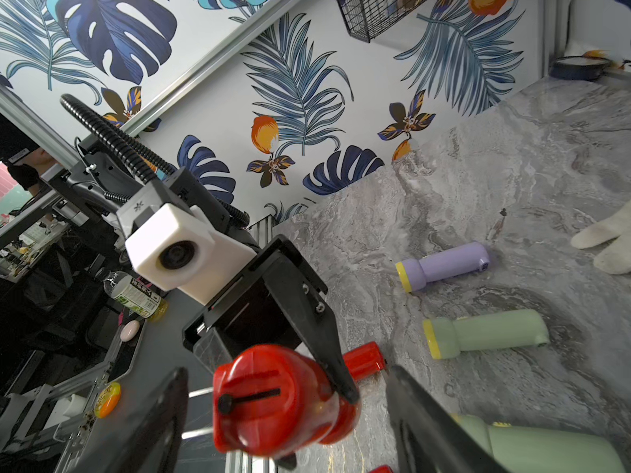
1. How far does the camera sit from the point at 189,424 (inches)?
about 18.3 in
2. the depth at the point at 190,133 (inches)?
about 24.2 in
3. How much distance separates the camera from the point at 17,29 (inches)?
about 17.2 in
4. The point at 447,188: more than 40 in from the lens or not? Answer yes or no.
no
5. What's the depth to the point at 452,425 (inches)?
about 2.9 in
6. How far away does the point at 402,185 sit from the point where this was shot (inches)?
about 24.1 in
